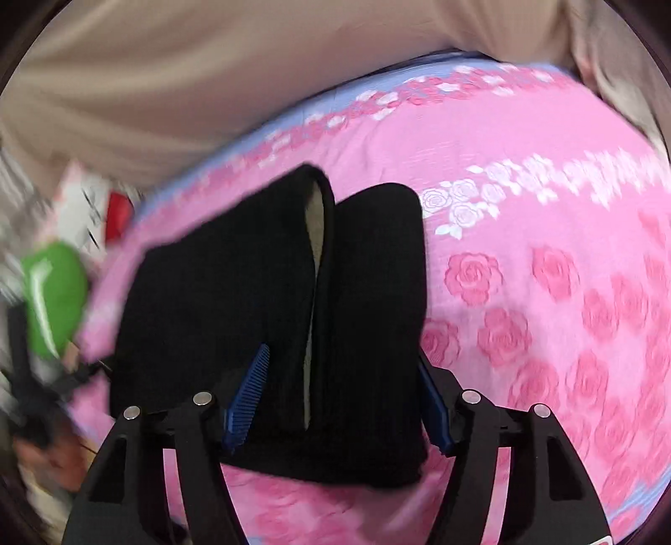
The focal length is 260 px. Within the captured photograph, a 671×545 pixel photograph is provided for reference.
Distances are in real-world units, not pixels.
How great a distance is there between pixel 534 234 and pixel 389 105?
285mm

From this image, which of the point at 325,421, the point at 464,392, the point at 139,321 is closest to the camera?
the point at 464,392

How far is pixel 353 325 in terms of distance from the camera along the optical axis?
0.126 m

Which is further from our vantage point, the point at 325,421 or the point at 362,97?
the point at 362,97

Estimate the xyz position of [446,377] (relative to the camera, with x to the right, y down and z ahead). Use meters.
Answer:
(0.040, 0.035, 0.083)

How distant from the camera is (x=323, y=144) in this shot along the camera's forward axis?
0.307 metres

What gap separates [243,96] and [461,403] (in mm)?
522

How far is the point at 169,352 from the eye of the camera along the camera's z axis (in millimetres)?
172

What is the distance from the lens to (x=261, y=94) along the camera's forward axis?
0.366m

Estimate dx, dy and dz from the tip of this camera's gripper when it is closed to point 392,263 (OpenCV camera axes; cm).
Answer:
(2.9, -4.6, 0.9)

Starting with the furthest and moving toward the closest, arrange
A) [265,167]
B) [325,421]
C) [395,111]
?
[265,167] > [395,111] > [325,421]

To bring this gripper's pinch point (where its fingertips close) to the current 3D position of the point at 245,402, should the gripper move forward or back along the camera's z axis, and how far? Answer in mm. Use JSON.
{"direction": "back", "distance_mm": 50}

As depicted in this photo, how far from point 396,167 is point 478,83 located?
25.2cm

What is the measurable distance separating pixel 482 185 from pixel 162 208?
2.185ft

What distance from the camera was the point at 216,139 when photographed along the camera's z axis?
1.578 feet

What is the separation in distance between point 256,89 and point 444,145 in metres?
0.356

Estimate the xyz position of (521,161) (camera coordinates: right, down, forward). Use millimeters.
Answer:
(156, -102, 159)

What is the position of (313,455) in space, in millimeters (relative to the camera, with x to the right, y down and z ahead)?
(-11, 83, 103)

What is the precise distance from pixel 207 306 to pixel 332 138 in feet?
0.860

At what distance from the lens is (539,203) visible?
135 millimetres

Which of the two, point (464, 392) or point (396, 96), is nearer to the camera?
point (464, 392)

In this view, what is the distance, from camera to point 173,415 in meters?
0.061

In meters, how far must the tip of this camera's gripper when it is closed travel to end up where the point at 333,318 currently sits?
0.018

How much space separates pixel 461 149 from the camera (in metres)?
0.195

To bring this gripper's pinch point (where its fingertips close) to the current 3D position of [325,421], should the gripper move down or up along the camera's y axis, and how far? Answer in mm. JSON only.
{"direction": "down", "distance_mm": 27}

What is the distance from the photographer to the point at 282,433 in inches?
4.27

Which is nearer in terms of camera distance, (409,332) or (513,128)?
(409,332)
